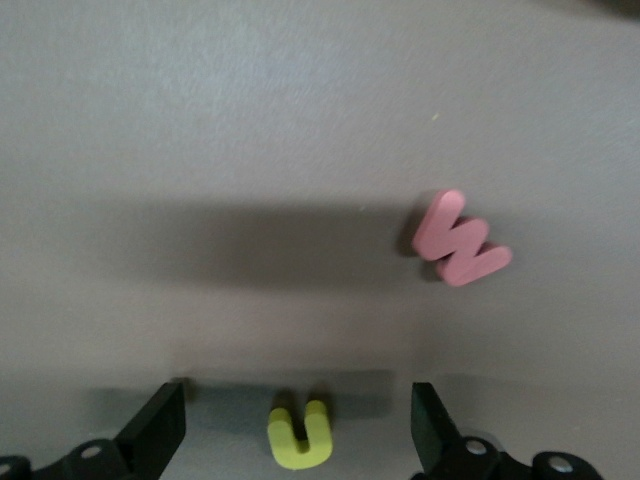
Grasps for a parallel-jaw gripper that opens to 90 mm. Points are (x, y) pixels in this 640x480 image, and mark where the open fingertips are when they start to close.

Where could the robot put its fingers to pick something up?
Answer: [[405, 286], [500, 197]]

